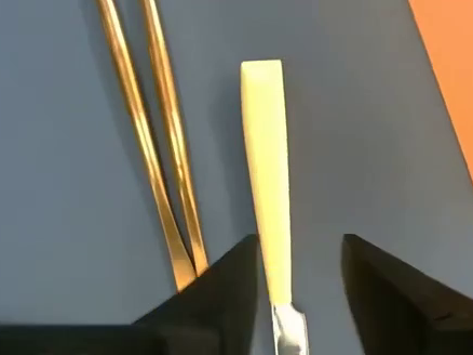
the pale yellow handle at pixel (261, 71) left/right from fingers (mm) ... 17 left
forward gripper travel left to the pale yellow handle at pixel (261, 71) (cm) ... 6.2
